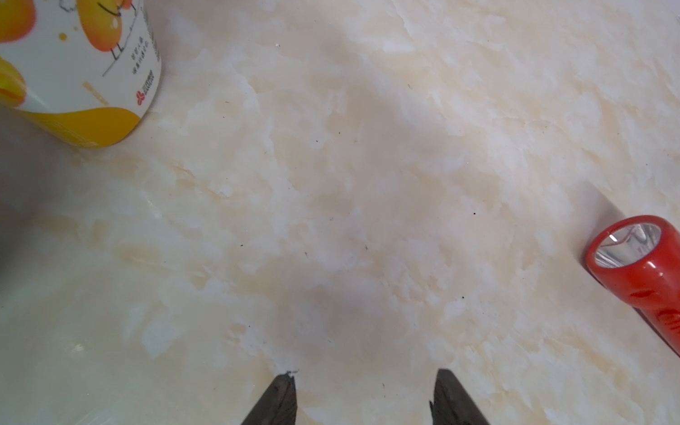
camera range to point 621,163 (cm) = 22
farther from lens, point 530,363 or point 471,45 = point 471,45
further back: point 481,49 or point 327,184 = point 481,49
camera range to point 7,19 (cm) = 8
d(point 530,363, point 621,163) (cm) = 17
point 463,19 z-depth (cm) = 23
